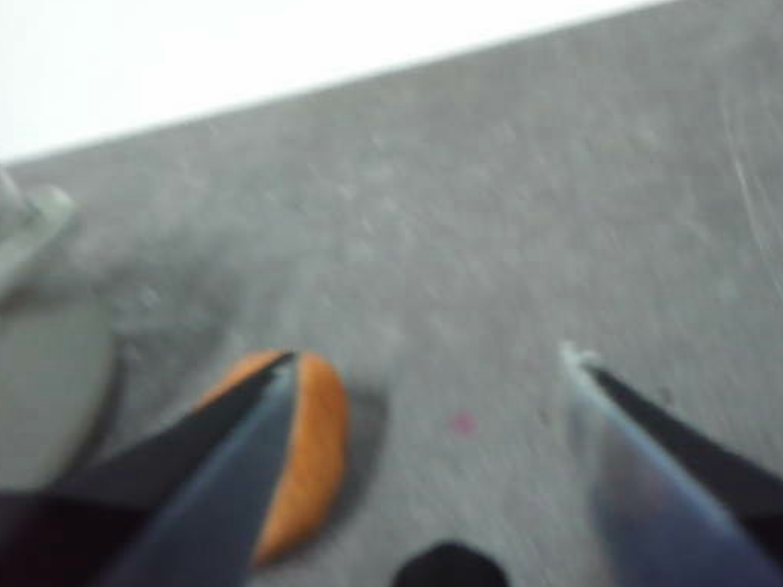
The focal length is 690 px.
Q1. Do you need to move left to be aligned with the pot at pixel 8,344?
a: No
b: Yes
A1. b

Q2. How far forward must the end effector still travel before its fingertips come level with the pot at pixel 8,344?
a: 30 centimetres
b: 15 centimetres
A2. b

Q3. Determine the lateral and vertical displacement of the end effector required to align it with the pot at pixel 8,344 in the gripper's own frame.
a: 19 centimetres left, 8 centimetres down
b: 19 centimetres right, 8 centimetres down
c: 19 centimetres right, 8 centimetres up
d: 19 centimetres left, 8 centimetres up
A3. a

